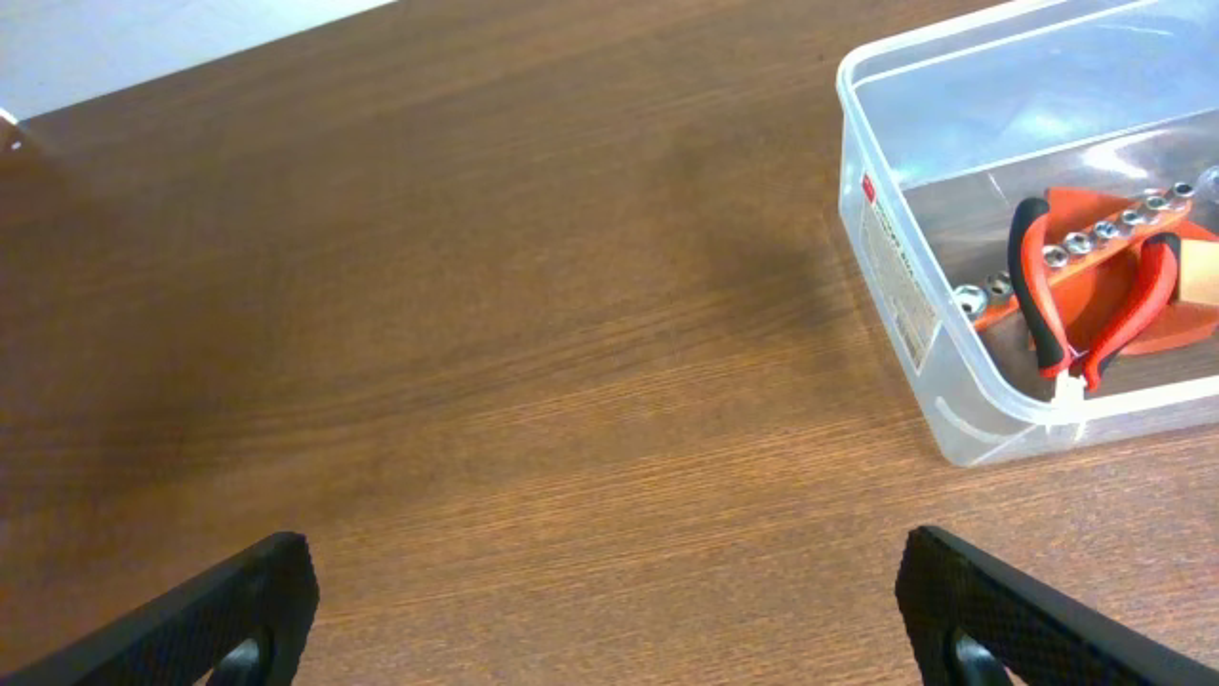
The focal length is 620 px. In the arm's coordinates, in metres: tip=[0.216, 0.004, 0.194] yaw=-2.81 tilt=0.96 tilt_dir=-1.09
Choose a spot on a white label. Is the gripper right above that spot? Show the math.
White label: pixel (917, 305)
Spot straight below the gripper: (706, 636)
Offset right in the picture ≈ 0.096 m
Offset up in the picture ≈ 0.116 m
Picture right, in the arm's axes = (cos(yaw), sin(yaw)) = (cos(-2.81), sin(-2.81)) = (-0.946, -0.326)
Picture up, in the arm's axes = (-sin(yaw), cos(yaw)) = (0.326, -0.946)
Move = offset right · picture right + offset up · picture up = 0.096 · (-0.946, -0.326) + 0.116 · (0.326, -0.946) = (-0.053, -0.141) m
Goal = tip + move = (0.216, 0.004) + (-0.053, -0.141) = (0.163, -0.137) m
Distance to move = √((-0.053)² + (-0.141)²) = 0.151 m
Lined up (within 0.02 m)? 0.151 ≥ 0.02, so no
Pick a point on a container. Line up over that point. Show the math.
Container: pixel (1035, 96)
Spot straight below the gripper: (706, 636)
Offset right in the picture ≈ 0.185 m
Offset up in the picture ≈ 0.245 m
Picture right, in the arm's axes = (cos(yaw), sin(yaw)) = (cos(-2.81), sin(-2.81)) = (-0.946, -0.326)
Picture up, in the arm's axes = (-sin(yaw), cos(yaw)) = (0.326, -0.946)
Move = offset right · picture right + offset up · picture up = 0.185 · (-0.946, -0.326) + 0.245 · (0.326, -0.946) = (-0.095, -0.292) m
Goal = tip + move = (0.216, 0.004) + (-0.095, -0.292) = (0.121, -0.288) m
Distance to move = √((-0.095)² + (-0.292)²) = 0.307 m
Already lined up (within 0.02 m)? 0.307 ≥ 0.02, so no
